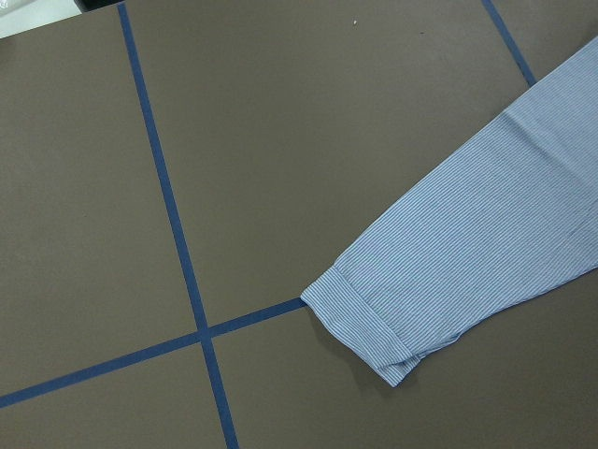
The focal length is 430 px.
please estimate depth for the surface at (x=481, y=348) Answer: 39.2 cm
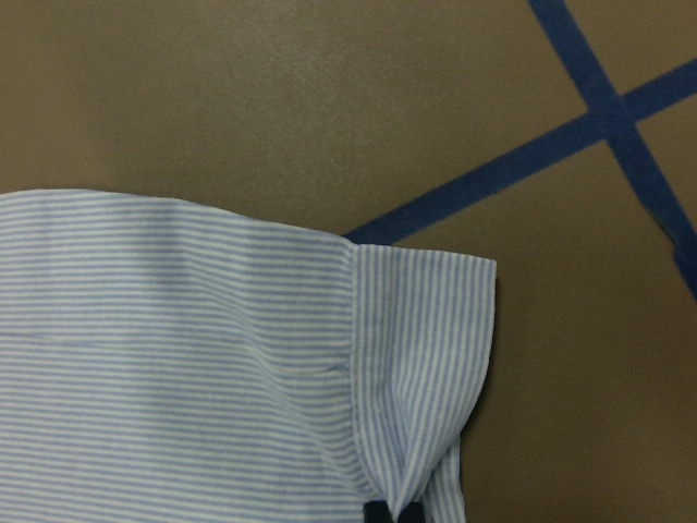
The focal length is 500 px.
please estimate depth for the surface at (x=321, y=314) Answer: 16.1 cm
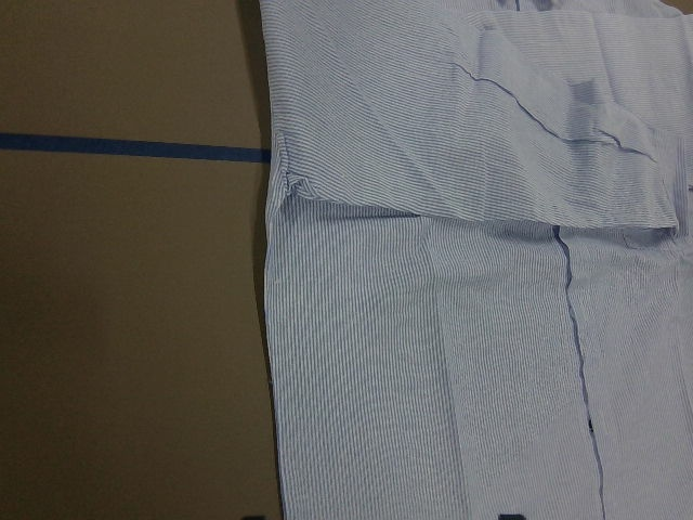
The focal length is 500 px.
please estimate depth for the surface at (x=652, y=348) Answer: 45.3 cm
